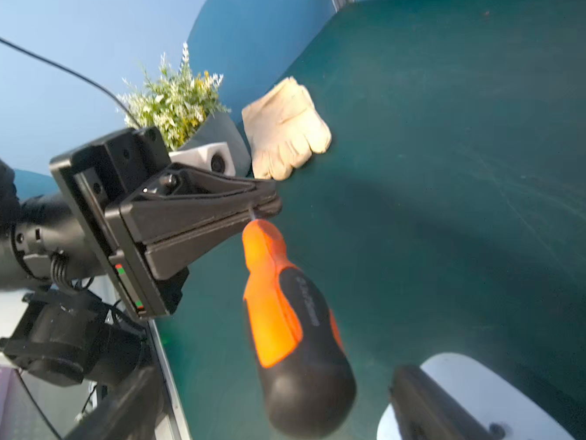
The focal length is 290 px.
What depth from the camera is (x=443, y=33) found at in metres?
0.460

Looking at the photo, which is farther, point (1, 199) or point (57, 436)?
point (57, 436)

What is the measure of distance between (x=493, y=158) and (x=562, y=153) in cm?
4.9

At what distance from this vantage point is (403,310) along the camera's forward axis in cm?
27.1

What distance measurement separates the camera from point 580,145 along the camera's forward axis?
0.278 m

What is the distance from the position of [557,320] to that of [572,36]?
0.304 meters

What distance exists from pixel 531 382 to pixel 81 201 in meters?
0.299

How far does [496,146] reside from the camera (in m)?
0.316

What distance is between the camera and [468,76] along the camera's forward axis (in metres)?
0.386

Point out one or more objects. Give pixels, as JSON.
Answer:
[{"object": "orange-handled screwdriver", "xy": [285, 310]}]

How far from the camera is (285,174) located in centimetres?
44.8

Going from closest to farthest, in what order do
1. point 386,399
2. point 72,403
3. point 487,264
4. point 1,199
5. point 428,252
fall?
1. point 1,199
2. point 386,399
3. point 487,264
4. point 428,252
5. point 72,403

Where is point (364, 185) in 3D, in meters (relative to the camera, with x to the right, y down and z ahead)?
(0.086, -0.040, 0.371)

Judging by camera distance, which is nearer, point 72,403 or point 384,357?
point 384,357

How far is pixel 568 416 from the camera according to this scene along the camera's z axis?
7.66 inches

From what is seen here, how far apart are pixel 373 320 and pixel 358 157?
8.06 inches

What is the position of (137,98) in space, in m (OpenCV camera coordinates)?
(-0.245, -0.177, 0.442)

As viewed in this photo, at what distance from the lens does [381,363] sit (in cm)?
25.6
